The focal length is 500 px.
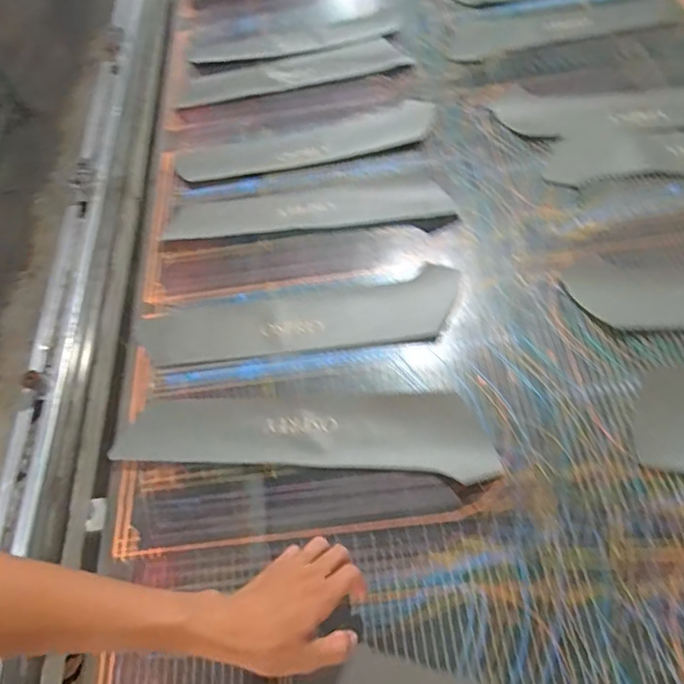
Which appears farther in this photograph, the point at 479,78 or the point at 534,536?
the point at 479,78

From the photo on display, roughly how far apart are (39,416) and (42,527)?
13.6 cm

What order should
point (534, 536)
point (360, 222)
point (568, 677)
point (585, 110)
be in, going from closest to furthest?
1. point (568, 677)
2. point (534, 536)
3. point (360, 222)
4. point (585, 110)

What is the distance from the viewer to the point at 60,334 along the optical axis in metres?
0.70

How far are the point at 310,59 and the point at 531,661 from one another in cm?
101.7

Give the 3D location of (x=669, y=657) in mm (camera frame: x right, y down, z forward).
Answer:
(313, 301, 493)

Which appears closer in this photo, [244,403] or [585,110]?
[244,403]

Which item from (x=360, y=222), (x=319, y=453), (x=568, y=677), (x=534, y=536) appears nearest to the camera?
(x=568, y=677)

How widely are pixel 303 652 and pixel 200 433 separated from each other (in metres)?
0.29

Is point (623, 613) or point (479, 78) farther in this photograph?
point (479, 78)

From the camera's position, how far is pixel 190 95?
3.061 ft

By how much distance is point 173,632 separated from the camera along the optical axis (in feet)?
1.28

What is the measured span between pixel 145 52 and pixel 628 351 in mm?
1081

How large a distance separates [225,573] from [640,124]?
923mm

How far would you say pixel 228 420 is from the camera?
25.40 inches

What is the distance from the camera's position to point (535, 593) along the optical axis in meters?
0.53

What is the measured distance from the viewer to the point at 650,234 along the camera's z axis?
0.72m

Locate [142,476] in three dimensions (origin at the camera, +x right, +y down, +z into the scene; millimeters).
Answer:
(-243, 163, 623)

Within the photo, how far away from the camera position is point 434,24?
1.04m

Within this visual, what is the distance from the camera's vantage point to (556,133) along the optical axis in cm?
83.7

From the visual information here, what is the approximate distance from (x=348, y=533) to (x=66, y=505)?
34.1 cm

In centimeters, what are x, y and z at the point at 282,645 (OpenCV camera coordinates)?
(-4.8, 24.6, 42.1)

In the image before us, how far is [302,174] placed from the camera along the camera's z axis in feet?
2.72
